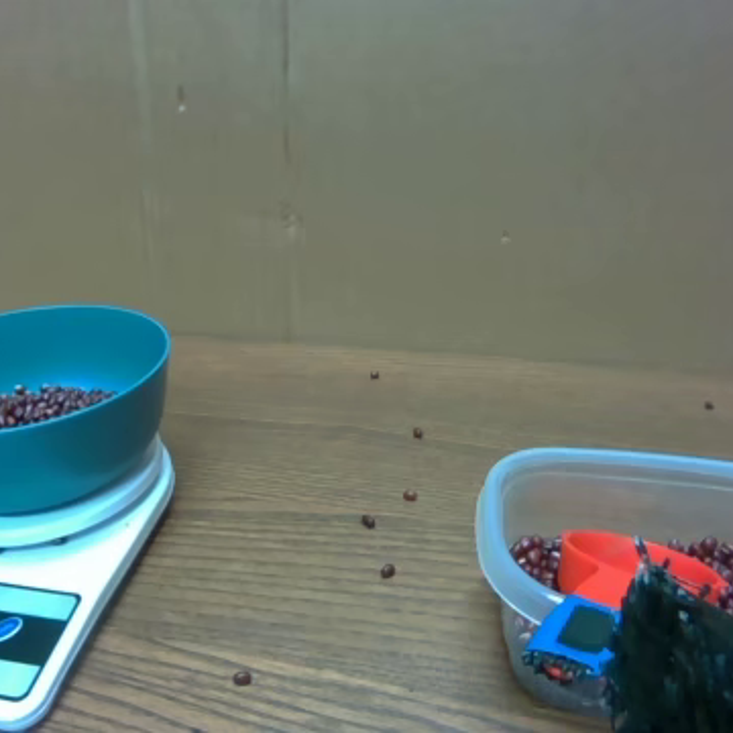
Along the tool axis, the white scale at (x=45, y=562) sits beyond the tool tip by 193 millimetres.
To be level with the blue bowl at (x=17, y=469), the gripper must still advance 196 millimetres.
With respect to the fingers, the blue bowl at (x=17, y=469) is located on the left.
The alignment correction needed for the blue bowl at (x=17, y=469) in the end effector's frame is 138 millimetres to the left and 108 millimetres down.
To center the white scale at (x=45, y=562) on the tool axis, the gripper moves 132 millimetres to the left and 163 millimetres down.
